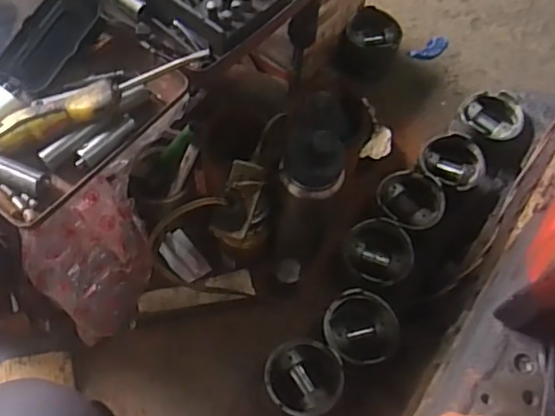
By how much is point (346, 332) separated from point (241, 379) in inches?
6.06

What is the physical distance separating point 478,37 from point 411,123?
256 mm

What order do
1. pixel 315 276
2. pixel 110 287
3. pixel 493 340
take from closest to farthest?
1. pixel 493 340
2. pixel 110 287
3. pixel 315 276

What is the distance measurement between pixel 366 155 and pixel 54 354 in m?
0.534

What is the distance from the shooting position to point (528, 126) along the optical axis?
3.058ft

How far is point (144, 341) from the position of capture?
796mm

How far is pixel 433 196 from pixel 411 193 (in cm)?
3.0

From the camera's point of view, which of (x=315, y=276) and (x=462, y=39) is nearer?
(x=315, y=276)

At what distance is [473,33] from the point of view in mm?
1123

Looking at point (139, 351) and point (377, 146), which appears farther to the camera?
point (377, 146)

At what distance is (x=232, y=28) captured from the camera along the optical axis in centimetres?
55.6

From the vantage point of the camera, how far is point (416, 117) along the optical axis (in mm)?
1011

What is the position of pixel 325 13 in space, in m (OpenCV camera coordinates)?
(0.071, -0.302, 0.914)

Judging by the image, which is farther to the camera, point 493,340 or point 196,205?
point 196,205

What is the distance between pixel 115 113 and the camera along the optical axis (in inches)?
20.08

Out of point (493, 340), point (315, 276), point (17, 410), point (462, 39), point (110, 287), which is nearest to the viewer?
point (17, 410)

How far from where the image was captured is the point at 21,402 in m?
0.340

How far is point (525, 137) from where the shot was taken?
92.8cm

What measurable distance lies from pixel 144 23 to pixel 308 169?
23.7 centimetres

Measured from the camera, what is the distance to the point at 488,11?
1.176 meters

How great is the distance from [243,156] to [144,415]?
360 millimetres

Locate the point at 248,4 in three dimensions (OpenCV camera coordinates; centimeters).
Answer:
(-2.9, -19.8, 56.8)

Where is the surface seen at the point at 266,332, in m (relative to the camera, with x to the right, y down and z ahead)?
(-0.017, 0.169, 0.801)
